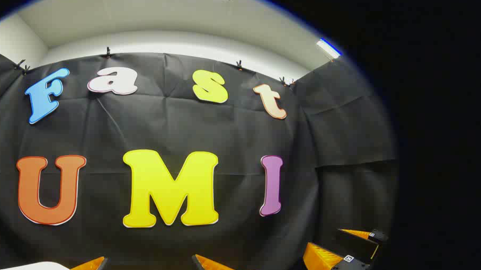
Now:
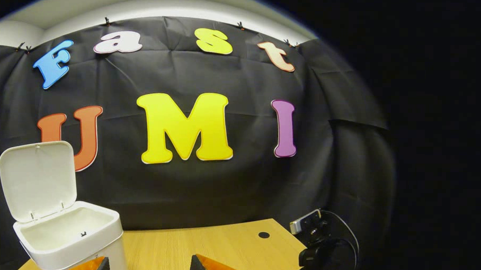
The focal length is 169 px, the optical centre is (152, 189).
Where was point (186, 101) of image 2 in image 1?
[174, 161]
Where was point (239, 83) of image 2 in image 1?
[230, 138]
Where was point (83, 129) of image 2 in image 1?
[63, 180]
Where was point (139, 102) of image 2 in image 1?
[125, 158]
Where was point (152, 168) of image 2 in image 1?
[133, 232]
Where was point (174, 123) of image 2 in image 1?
[160, 185]
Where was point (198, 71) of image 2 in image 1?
[191, 124]
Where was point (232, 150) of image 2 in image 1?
[217, 214]
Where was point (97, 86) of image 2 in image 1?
[84, 131]
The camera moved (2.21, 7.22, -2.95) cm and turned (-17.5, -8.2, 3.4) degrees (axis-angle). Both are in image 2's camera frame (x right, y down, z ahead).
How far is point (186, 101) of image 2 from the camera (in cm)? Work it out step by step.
In image 1: (174, 161)
Lens distortion: too large to triangulate
Depth ≈ 53.9 cm
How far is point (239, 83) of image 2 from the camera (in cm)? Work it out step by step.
In image 1: (230, 138)
Lens distortion: too large to triangulate
Depth ≈ 48.8 cm
